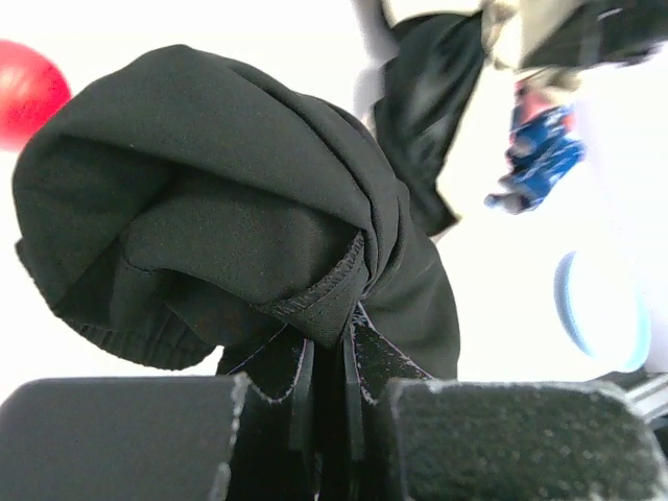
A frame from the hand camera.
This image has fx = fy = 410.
Please tell me the depth of the spot at (411, 63) as seen from the camera. (in m) Number only. -> 0.449
dist the spot at (411, 63) to the spot at (503, 373), in m? Number only. -> 0.386
How far away does the spot at (212, 443) sit from the point where this was shot, in m? Number only. -> 0.032
Given the spot at (503, 373) and the spot at (648, 28), return the one closer to the camera. -> spot at (648, 28)
